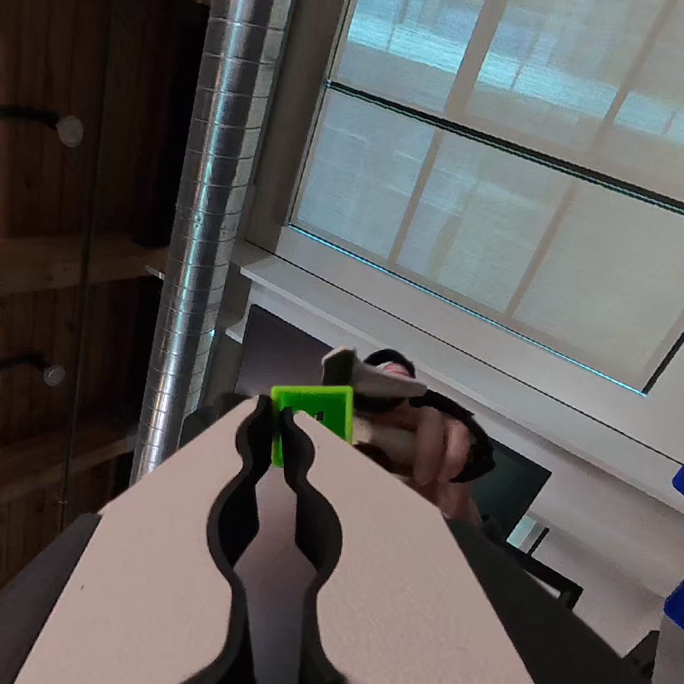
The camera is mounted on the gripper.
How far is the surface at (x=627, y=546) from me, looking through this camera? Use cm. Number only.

251.0

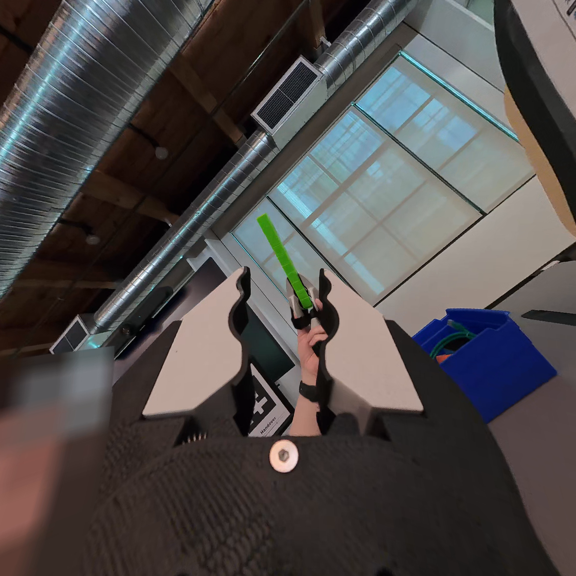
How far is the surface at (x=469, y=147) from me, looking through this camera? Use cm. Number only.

262.9

